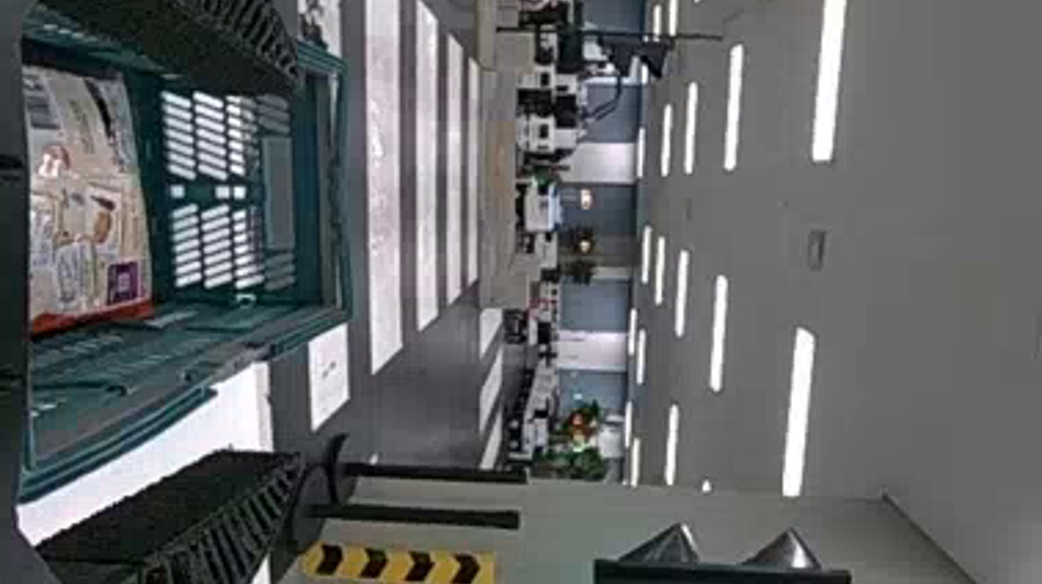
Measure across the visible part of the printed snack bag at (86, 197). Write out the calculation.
Real span ~ 14.8 cm
Edges: (83, 79), (91, 318)
Span in pixels = sqrt((91 - 83)**2 + (318 - 79)**2) = 239 px
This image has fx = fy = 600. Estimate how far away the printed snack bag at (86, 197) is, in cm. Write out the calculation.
Distance from the camera = focal length * real span / span in pixels = 600 * 14.8 / 239 = 37.2 cm
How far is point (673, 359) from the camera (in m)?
9.078
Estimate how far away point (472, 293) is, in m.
6.378
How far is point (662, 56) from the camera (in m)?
6.235
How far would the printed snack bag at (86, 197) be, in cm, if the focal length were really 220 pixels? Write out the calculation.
Distance from the camera = focal length * real span / span in pixels = 220 * 14.8 / 239 = 13.6 cm
